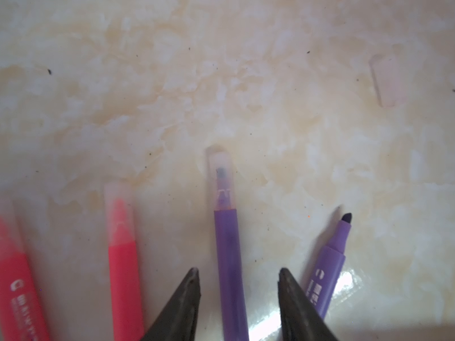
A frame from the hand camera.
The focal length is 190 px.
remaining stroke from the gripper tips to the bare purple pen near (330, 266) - 2.0 cm.
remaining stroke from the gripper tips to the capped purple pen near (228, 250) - 2.5 cm.
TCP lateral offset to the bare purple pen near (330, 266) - Right: 6.0 cm.
